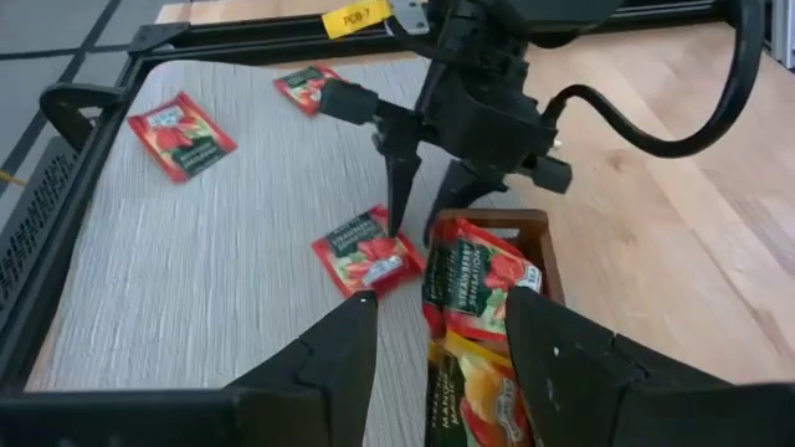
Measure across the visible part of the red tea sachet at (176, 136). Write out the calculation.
Real size ~ 6.6 cm
Edges: (152, 154), (206, 115)
Apparent size = sqrt((206 - 152)**2 + (154 - 115)**2) = 67 px
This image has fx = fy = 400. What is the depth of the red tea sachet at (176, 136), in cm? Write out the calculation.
Distance = focal length * real size / apparent size = 400 * 6.6 / 67 = 39.4 cm
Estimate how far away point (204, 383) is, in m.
0.26
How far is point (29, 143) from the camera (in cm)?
165.1
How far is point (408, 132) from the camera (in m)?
0.26
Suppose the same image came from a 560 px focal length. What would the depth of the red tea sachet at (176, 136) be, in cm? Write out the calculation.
Distance = focal length * real size / apparent size = 560 * 6.6 / 67 = 55.2 cm
